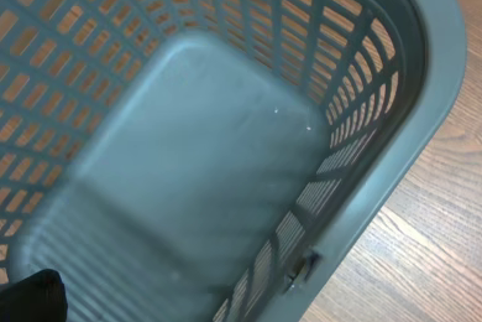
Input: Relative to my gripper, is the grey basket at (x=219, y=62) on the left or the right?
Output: Left.
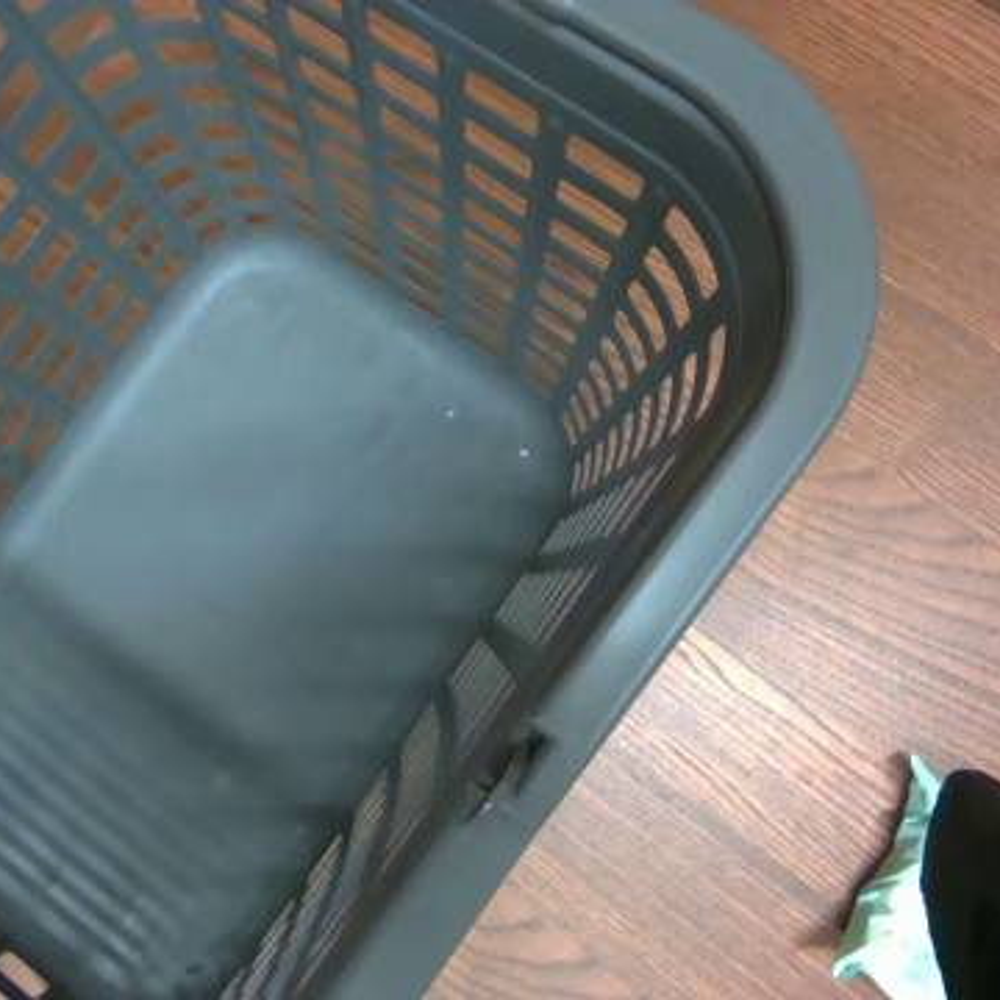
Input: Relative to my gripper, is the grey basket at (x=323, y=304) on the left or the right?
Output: Left.
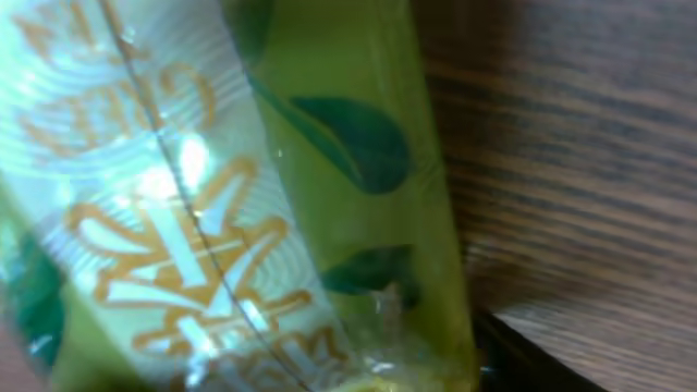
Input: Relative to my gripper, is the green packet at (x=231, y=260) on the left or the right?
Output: Left.
